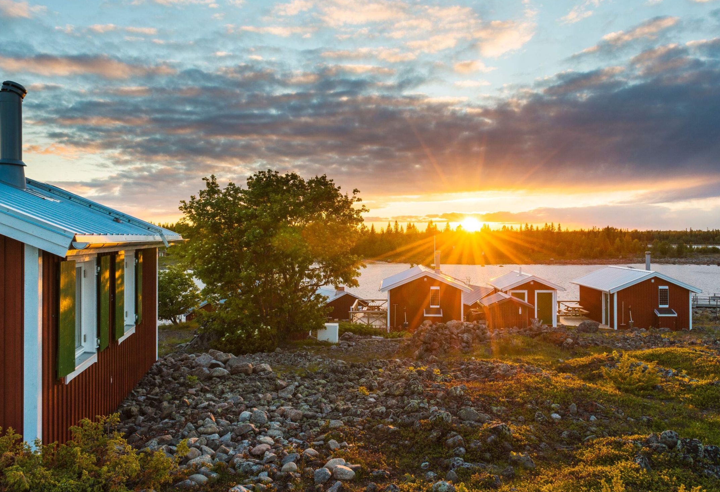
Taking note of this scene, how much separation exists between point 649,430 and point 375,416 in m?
4.99

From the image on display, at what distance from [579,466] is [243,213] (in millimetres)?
14458

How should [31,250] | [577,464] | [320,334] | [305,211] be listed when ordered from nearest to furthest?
1. [31,250]
2. [577,464]
3. [305,211]
4. [320,334]

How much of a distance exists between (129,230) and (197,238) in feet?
33.6

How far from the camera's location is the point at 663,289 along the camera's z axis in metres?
29.1

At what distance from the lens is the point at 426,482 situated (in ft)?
20.5

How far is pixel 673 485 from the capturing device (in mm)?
6072

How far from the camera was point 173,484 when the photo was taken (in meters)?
5.99

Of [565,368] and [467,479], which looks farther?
[565,368]

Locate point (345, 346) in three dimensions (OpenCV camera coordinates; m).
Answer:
(-0.59, 4.24, 19.51)

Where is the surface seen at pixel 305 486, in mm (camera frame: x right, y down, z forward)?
(-712, 3181, 6221)

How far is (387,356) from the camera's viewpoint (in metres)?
17.3

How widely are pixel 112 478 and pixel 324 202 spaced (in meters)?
14.5

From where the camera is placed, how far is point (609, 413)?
8.78m

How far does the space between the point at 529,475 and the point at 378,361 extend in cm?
786

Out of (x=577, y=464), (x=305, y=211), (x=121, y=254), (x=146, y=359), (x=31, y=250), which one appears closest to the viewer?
(x=31, y=250)

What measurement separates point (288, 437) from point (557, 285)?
25553 mm

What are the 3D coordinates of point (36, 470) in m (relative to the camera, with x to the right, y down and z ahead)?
(-3.28, 2.28, 4.94)

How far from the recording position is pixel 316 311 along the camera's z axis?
19165 millimetres

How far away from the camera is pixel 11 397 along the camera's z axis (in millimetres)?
5720

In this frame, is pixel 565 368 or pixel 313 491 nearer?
pixel 313 491

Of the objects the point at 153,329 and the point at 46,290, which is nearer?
the point at 46,290

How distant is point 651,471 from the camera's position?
6414 mm
